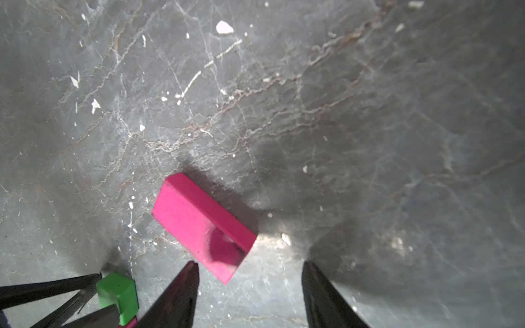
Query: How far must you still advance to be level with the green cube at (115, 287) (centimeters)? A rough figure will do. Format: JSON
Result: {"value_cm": 3}
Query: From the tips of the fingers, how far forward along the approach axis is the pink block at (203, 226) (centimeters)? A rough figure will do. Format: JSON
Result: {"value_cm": 1}
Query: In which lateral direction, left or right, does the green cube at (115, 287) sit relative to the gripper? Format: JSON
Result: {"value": "left"}
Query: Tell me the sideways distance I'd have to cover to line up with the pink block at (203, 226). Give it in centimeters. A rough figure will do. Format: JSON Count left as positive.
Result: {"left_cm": 3}
